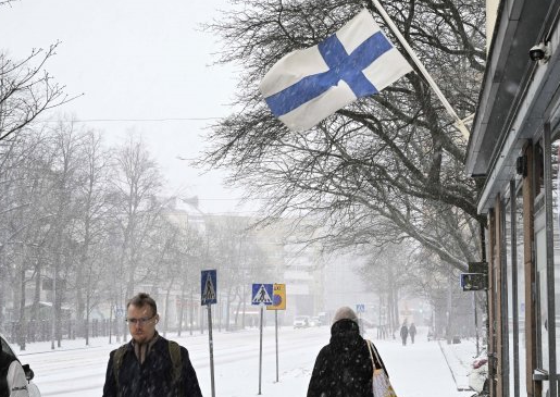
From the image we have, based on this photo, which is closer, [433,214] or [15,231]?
[433,214]

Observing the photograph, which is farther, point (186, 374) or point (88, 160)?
point (88, 160)

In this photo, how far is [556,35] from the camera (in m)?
5.61

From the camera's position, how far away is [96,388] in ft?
90.6

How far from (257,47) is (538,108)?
13.0m

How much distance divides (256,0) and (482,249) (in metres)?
6.34

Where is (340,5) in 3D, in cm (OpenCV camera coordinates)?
(111, -351, 1920)

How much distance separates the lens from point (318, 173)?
2232 cm

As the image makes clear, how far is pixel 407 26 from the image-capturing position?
1963 centimetres

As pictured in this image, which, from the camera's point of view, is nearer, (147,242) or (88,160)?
(88,160)

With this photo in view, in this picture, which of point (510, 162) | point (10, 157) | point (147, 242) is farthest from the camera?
point (147, 242)

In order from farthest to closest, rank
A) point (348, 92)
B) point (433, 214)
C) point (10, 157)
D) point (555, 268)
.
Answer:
point (10, 157)
point (433, 214)
point (348, 92)
point (555, 268)

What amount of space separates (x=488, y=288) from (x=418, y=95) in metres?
5.66

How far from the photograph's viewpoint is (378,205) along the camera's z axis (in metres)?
24.9

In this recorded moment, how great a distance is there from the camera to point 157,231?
71.3m

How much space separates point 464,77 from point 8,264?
37.2m

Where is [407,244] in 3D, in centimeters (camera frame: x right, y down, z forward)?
(425, 152, 3504)

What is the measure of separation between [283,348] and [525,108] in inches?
2014

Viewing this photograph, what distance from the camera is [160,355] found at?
665 centimetres

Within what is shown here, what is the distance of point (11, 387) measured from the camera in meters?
7.06

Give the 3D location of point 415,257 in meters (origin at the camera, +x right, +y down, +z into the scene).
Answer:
(5.13, 2.22, 39.62)

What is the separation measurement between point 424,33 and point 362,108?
227 cm

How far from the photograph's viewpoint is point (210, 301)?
18521 millimetres
